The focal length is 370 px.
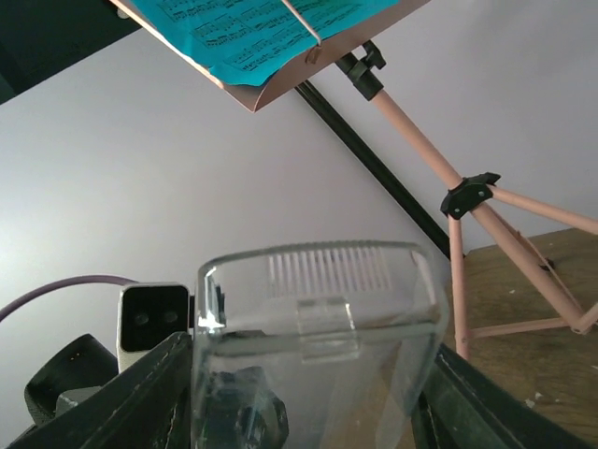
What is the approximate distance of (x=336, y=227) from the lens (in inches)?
35.09

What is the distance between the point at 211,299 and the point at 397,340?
0.036m

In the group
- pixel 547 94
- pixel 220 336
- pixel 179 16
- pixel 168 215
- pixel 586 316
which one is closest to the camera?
pixel 220 336

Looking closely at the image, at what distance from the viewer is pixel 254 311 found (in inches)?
2.62

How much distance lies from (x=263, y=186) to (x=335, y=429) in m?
0.792

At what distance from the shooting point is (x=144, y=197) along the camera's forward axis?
2.522 ft

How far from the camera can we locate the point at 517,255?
425 millimetres

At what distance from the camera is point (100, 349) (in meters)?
0.289

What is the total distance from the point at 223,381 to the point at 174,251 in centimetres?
73.5

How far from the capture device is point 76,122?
29.91 inches

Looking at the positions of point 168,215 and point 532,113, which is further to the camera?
point 168,215

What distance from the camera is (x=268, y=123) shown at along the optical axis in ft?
2.938

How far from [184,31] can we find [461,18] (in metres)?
0.483

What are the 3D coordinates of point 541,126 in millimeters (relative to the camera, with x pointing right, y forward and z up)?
(404, 597, 162)

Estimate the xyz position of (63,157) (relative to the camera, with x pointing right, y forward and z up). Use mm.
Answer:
(-478, 738, 136)

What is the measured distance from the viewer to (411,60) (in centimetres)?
68.1

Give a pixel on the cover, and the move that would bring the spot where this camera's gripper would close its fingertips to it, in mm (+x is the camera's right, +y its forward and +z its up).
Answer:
(318, 327), offset (2, -29, 16)

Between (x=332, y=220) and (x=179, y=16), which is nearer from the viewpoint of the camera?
(x=179, y=16)
